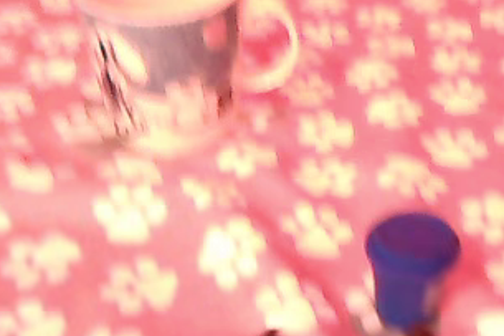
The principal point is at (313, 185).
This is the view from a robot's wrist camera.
Determine the 3D coordinates of the coffee cup in the camera frame, defined as x right, y down, z forward, and express them in cm. Answer: (-7.0, -6.6, 34.8)
If the camera's axes are x right, y down, z forward, what are the coordinates of the dark blue coffee capsule relative to the camera, in cm? Answer: (3.6, 2.9, 27.2)
